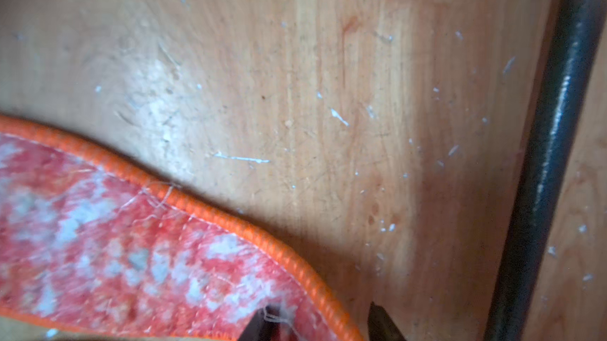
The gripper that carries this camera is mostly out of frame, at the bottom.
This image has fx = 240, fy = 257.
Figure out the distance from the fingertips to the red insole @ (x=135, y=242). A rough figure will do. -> 8 centimetres
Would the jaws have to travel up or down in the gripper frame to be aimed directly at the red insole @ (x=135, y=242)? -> up
